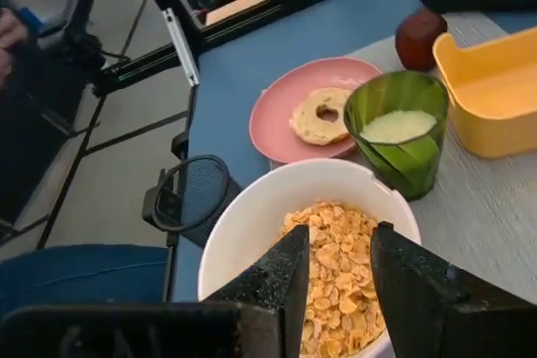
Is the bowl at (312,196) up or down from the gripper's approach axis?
down

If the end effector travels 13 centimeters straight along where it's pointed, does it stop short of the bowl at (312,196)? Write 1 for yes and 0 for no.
1

